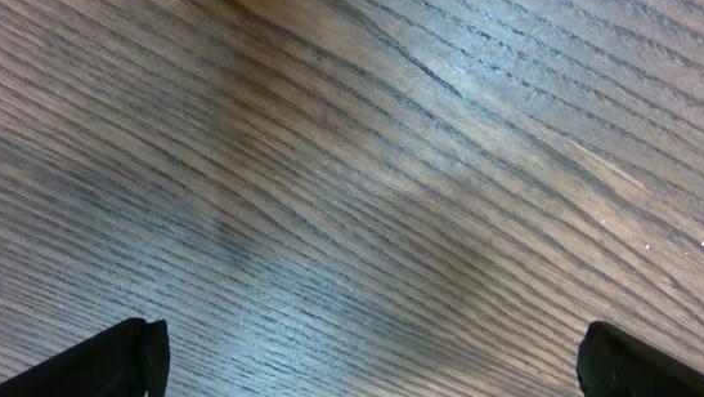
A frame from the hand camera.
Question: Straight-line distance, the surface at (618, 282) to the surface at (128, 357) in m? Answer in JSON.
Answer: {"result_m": 0.144}

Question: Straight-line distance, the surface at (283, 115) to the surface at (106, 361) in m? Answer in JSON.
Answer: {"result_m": 0.070}

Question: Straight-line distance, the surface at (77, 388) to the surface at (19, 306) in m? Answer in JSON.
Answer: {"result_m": 0.073}

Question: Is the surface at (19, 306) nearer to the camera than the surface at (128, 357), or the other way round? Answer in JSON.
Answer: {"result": "surface at (128, 357)"}

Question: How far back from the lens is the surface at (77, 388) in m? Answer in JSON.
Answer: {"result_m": 0.075}

